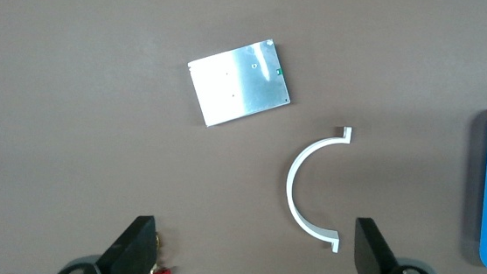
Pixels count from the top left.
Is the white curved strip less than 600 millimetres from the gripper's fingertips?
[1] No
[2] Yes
2
